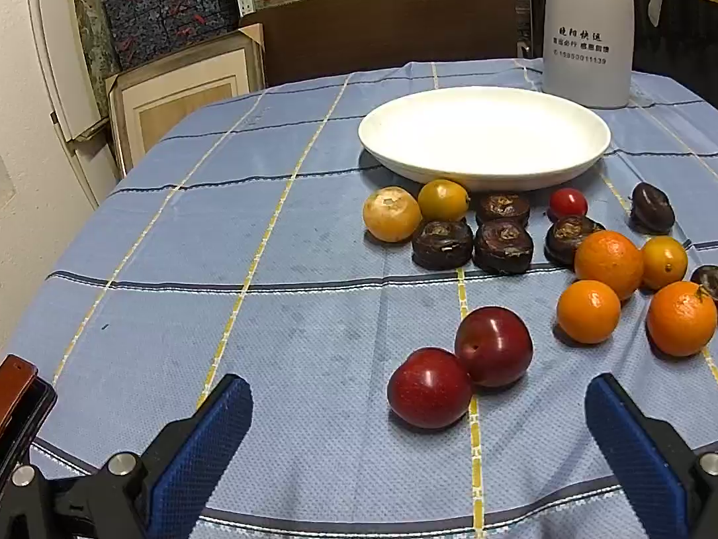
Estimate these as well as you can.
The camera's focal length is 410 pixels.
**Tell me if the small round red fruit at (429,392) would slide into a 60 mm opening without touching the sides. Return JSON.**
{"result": true}

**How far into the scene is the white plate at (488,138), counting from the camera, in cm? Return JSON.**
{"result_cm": 42.4}

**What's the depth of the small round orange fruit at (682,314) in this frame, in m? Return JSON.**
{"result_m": 0.190}

